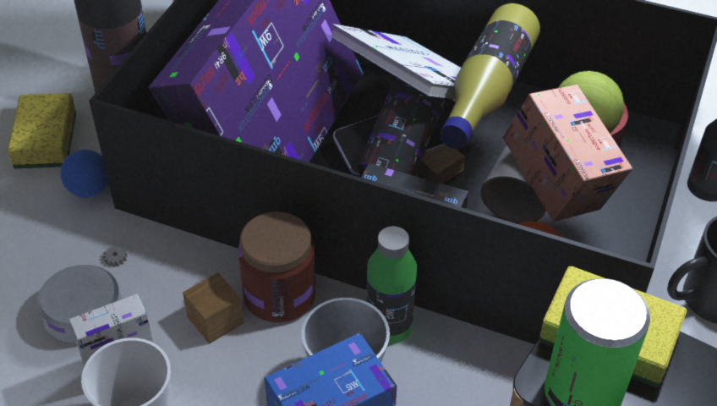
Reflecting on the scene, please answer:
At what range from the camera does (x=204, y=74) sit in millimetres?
1110

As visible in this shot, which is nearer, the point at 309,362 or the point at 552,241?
the point at 309,362

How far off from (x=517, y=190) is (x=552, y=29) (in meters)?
0.250

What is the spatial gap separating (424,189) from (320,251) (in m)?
0.131

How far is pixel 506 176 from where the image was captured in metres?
1.125

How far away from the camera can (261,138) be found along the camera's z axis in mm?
1192

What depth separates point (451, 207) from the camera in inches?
40.53

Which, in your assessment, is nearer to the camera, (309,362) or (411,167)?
(309,362)

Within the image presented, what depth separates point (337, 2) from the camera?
56.29 inches

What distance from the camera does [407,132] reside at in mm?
1213

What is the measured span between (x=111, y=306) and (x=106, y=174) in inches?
8.59

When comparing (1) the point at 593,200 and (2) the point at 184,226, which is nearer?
(1) the point at 593,200

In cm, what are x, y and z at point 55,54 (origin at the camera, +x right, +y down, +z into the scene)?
(-40.9, -20.0, 144.1)

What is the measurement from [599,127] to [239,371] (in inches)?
17.55

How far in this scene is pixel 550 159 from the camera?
1.081 meters

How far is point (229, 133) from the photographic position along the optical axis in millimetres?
1143

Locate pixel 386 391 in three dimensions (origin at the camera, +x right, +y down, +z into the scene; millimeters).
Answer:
(24, 160, 907)
